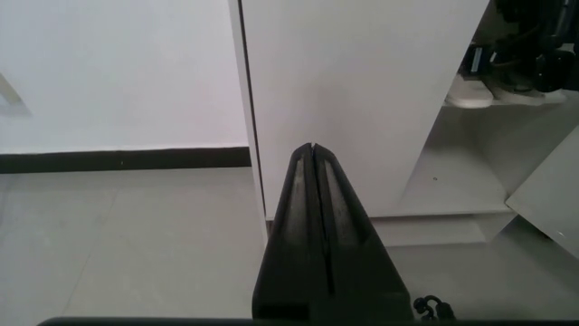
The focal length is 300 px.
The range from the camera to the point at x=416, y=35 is 24.3 cm.
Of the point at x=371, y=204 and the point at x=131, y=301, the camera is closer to the point at x=371, y=204.
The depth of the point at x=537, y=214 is 42.0 cm.
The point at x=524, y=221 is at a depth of 57.6 cm.
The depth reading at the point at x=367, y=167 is 35.6 cm.
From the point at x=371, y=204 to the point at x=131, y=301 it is 41.8 cm.
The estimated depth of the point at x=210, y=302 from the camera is 48.1 cm.
